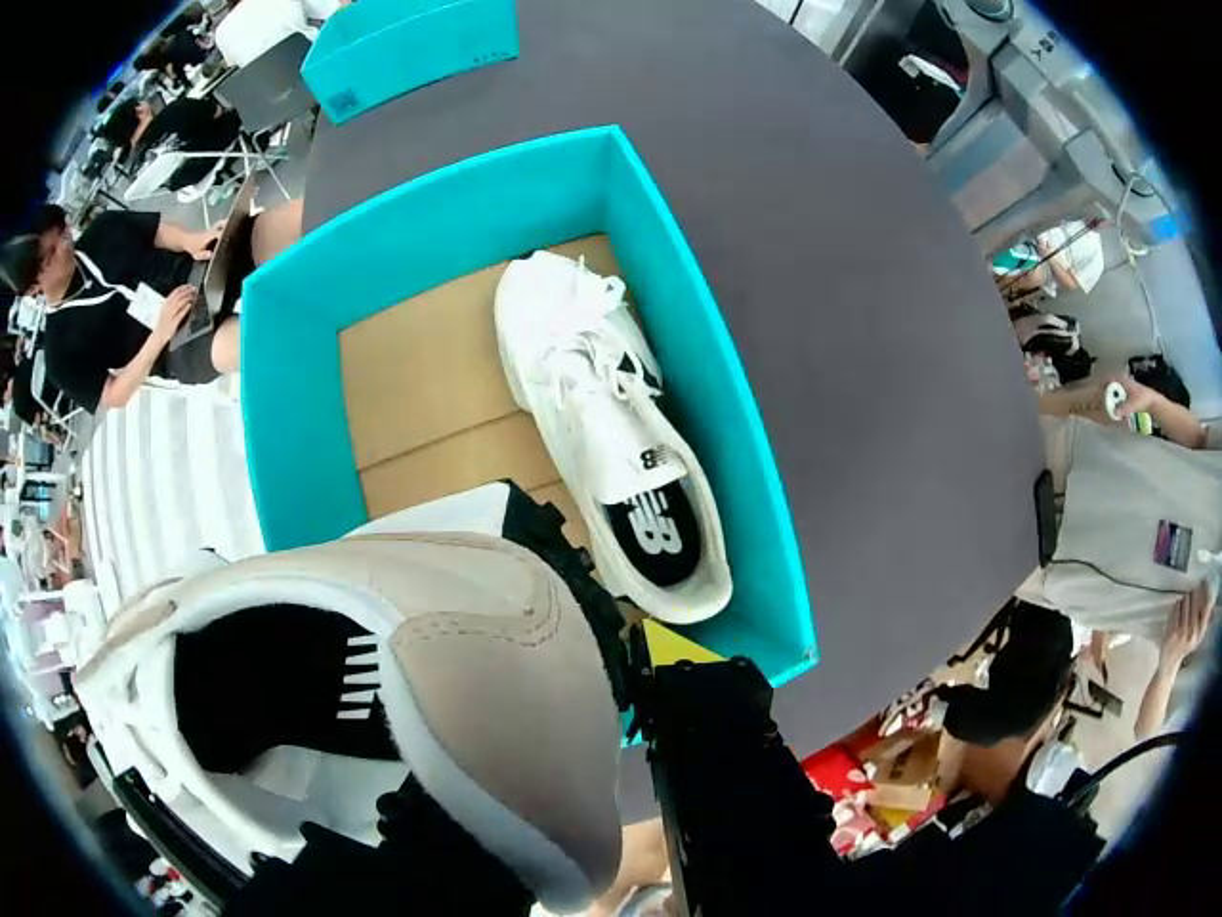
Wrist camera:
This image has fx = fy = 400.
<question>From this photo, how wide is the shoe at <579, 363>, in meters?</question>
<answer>0.070 meters.</answer>
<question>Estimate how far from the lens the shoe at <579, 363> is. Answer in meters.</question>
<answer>0.244 meters.</answer>
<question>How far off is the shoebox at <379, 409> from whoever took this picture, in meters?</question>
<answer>0.318 meters.</answer>
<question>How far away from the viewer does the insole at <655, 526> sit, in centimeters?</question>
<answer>28.3 centimeters.</answer>
